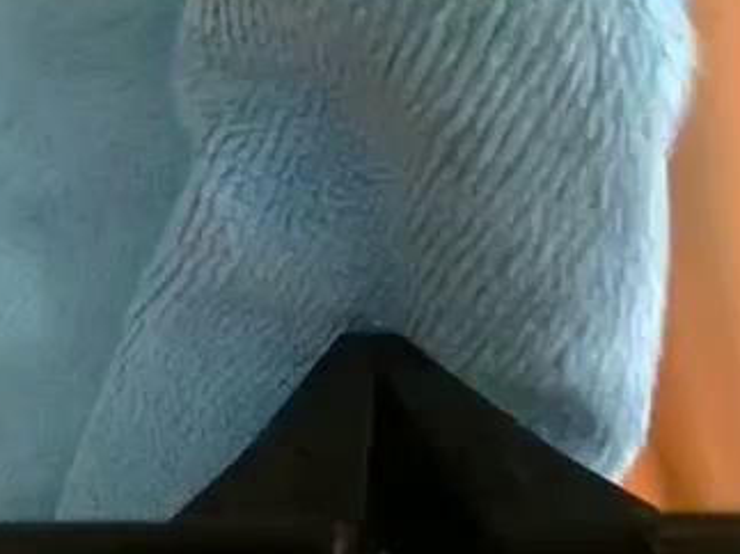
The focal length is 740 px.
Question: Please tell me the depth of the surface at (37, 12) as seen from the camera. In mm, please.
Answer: 124 mm

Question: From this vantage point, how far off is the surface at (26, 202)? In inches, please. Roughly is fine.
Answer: 5 in

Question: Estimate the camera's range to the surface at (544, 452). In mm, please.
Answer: 72 mm

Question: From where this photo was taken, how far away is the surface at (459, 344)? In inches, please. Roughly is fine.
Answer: 4 in

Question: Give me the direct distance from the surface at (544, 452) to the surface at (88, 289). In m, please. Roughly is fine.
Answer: 0.09 m

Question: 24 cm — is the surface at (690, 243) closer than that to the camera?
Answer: yes

